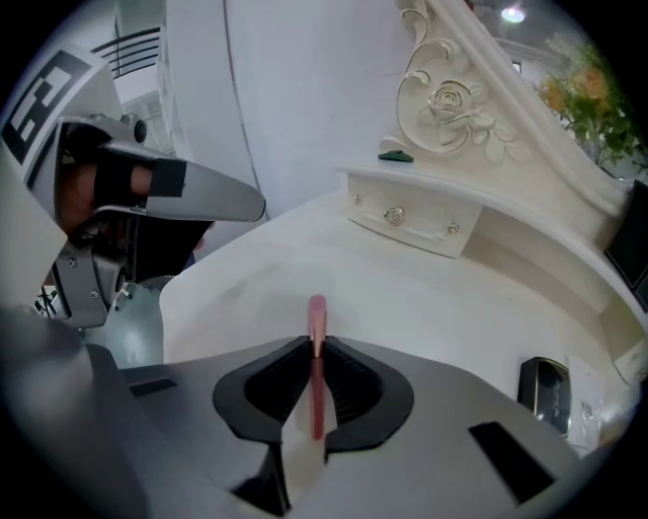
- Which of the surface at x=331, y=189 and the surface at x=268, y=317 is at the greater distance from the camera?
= surface at x=331, y=189
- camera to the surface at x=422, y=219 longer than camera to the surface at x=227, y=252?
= no
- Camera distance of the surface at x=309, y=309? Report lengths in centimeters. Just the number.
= 13.3
